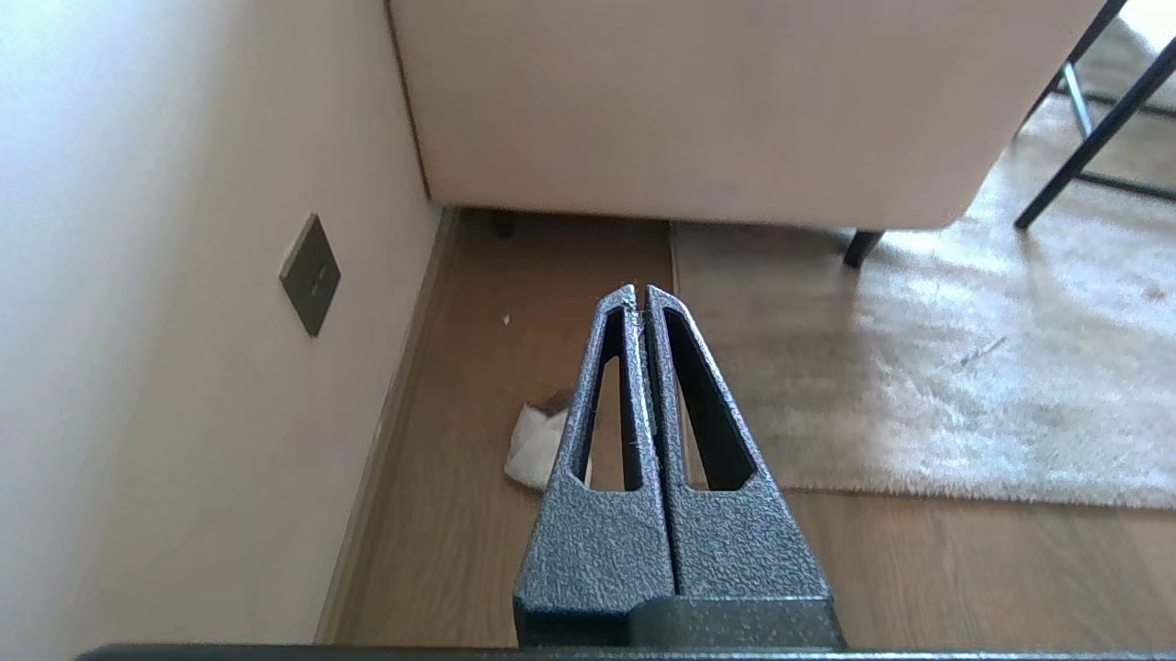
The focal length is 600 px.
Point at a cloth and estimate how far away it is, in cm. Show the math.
Pixel: (537, 446)
Edges: (522, 484), (543, 411)
Apparent span = √((543 - 522)² + (484 - 411)²) = 76 px
Real span ≈ 10.1 cm
Distance = focal length · real span / apparent span = 600 · 10.1 / 76 = 79.7 cm
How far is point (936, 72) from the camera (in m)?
0.749
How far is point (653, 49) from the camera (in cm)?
74.0
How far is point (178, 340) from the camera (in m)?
0.375
